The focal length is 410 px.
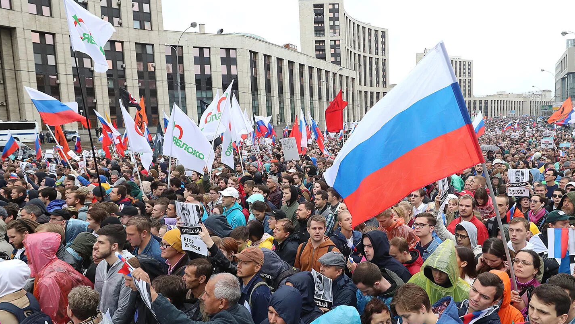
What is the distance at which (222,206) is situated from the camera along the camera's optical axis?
7206mm

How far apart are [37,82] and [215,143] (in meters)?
32.6

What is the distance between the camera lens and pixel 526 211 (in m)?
7.11

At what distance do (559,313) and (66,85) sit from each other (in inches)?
1864

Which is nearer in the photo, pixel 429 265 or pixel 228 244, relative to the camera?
pixel 429 265

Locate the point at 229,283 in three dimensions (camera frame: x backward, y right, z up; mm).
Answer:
(-3228, -457, -961)

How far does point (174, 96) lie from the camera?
49.8m

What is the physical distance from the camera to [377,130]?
4049 millimetres

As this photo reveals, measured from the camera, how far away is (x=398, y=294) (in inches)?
127

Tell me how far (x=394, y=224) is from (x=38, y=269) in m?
4.32

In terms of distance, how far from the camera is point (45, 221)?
6.36 metres

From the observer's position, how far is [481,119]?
1511cm

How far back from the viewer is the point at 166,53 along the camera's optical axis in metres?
50.9

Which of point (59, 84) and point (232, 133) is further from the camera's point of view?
point (59, 84)

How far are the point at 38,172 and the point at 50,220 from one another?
27.7 ft

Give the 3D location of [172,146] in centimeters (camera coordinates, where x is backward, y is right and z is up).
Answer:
(-938, -266, 35)

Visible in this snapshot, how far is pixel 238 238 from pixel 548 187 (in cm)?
769

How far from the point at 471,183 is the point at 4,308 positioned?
8.33m

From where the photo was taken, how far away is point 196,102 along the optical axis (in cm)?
5209

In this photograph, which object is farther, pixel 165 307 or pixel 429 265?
pixel 429 265

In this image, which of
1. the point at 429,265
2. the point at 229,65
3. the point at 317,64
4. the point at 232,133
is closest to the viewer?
the point at 429,265

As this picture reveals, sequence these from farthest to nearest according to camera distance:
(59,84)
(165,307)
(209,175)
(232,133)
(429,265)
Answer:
(59,84) > (232,133) > (209,175) > (429,265) > (165,307)

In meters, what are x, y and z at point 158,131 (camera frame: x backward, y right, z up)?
(-17.62, -5.60, 1.30)
